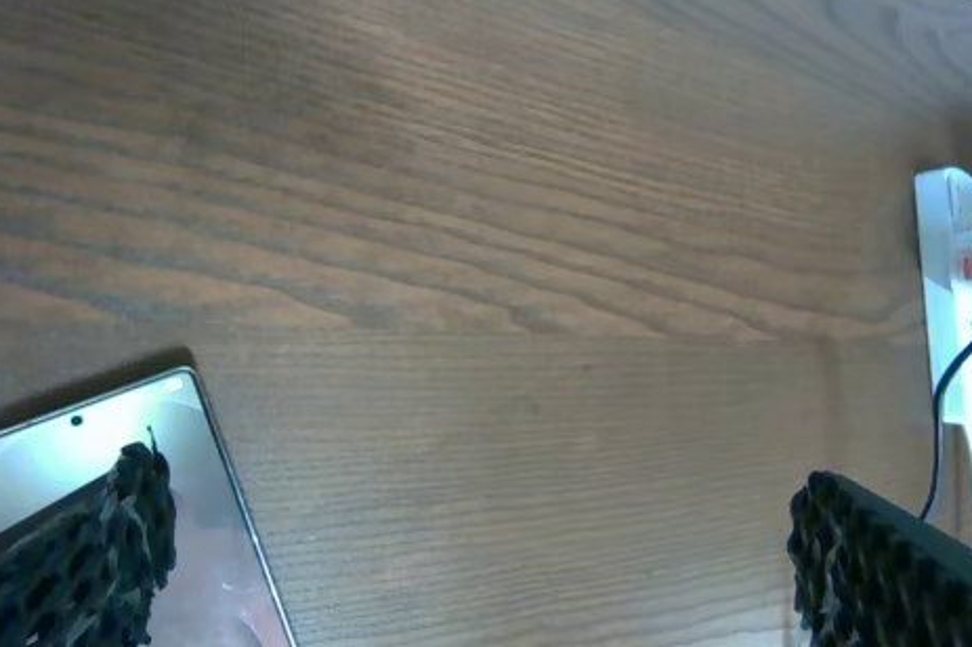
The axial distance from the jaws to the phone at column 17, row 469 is 8.9 cm.
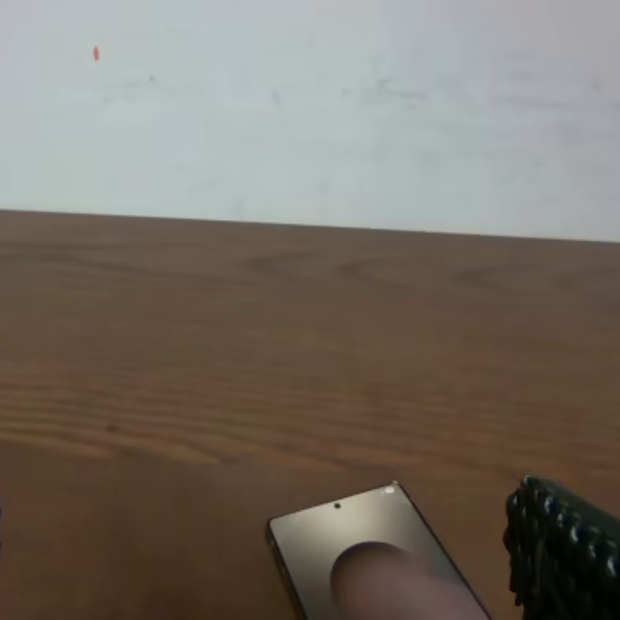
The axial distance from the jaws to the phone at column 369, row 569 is 10.6 cm.
